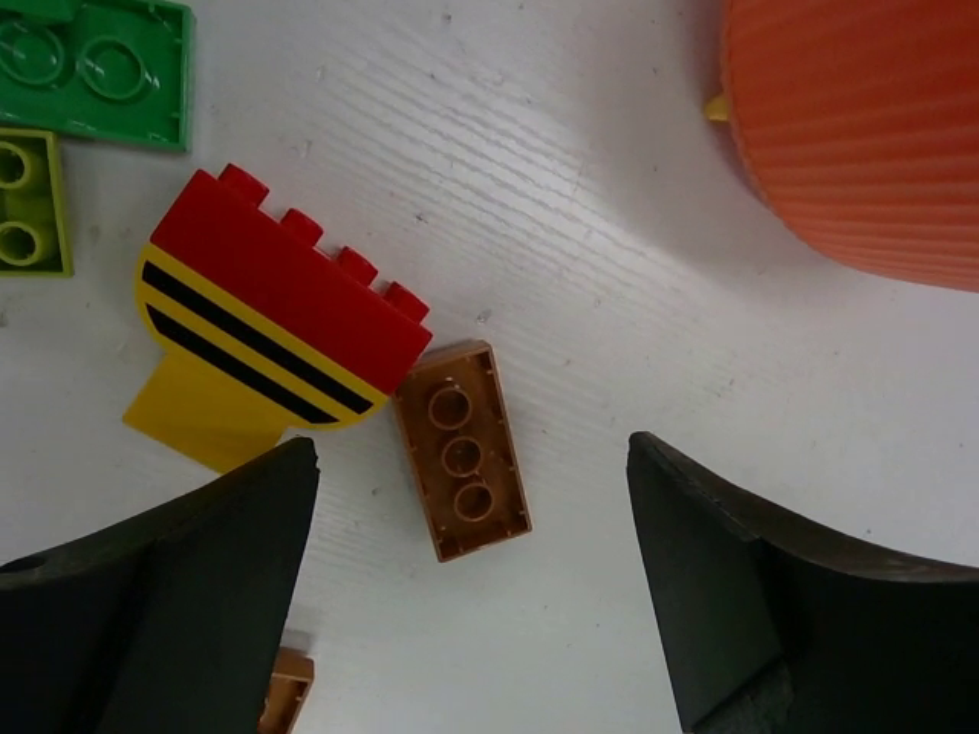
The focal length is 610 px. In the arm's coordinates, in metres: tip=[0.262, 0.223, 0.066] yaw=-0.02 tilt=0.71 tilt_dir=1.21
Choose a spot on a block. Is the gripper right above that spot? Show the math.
Block: pixel (450, 409)
Going straight down, the gripper lands at: (445, 416)
Error right in the picture ≈ 0.002 m
Error up in the picture ≈ 0.002 m
Picture right, in the arm's axes = (cos(yaw), sin(yaw)) = (cos(-0.02), sin(-0.02)) = (1.000, -0.020)
Picture up, in the arm's axes = (-sin(yaw), cos(yaw)) = (0.020, 1.000)
Move = error right × picture right + error up × picture up = 0.002 × (1.000, -0.020) + 0.002 × (0.020, 1.000) = (0.002, 0.002) m
Goal = tip + move = (0.262, 0.223) + (0.002, 0.002) = (0.264, 0.225) m
Length of the move = √(0.002² + 0.002²) = 0.003 m
Lined up (within 0.02 m)? 0.003 < 0.02, so yes
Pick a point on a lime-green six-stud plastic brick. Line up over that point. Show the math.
Lime-green six-stud plastic brick: pixel (35, 248)
Going straight down, the gripper lands at: (445, 416)
Error right in the picture ≈ -0.094 m
Error up in the picture ≈ 0.050 m
Picture right, in the arm's axes = (cos(yaw), sin(yaw)) = (cos(-0.02), sin(-0.02)) = (1.000, -0.020)
Picture up, in the arm's axes = (-sin(yaw), cos(yaw)) = (0.020, 1.000)
Move = error right × picture right + error up × picture up = -0.094 × (1.000, -0.020) + 0.050 × (0.020, 1.000) = (-0.093, 0.052) m
Goal = tip + move = (0.262, 0.223) + (-0.093, 0.052) = (0.169, 0.275) m
Length of the move = √((-0.093)² + 0.052²) = 0.107 m
Lined up to begin with (within 0.02 m)? 0.107 ≥ 0.02, so no
